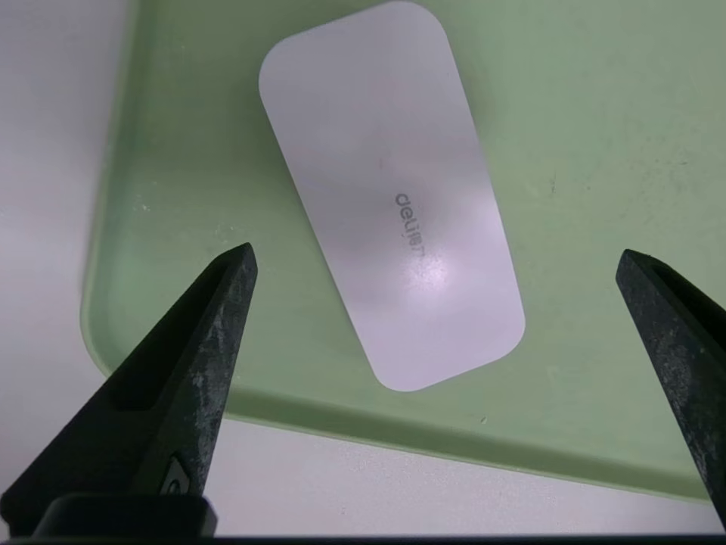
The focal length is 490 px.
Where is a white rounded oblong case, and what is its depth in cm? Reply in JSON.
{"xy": [391, 197], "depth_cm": 15.8}
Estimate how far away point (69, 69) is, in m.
0.16
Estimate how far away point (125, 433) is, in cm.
6.9
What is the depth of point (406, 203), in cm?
15.9
